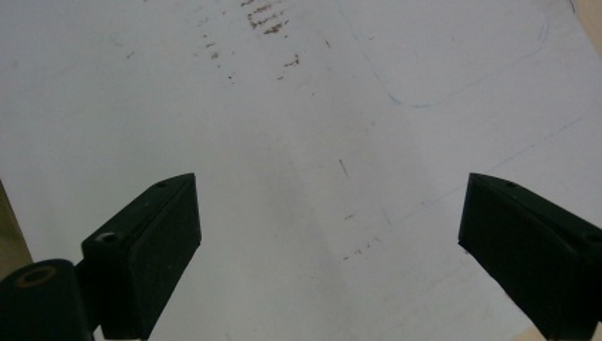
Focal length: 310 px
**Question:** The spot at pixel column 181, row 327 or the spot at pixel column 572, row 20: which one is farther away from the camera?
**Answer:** spot at pixel column 572, row 20

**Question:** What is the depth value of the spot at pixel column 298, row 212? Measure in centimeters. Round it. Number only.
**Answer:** 24

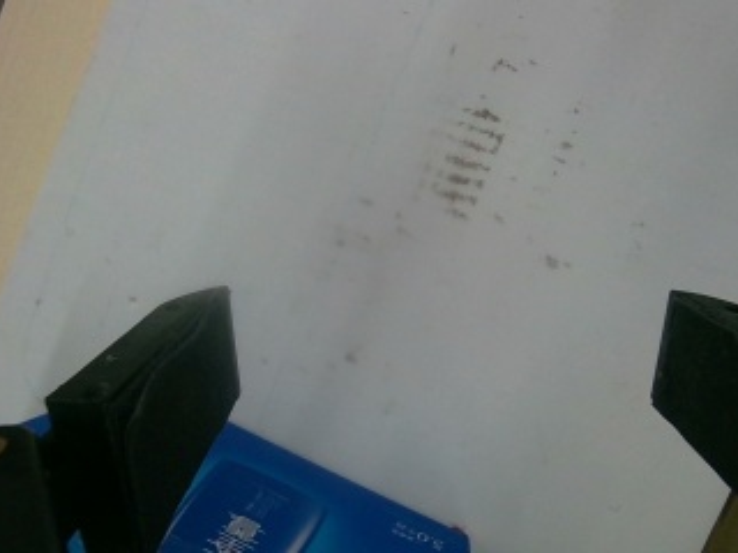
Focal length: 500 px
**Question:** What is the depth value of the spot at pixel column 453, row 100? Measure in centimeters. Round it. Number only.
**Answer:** 32

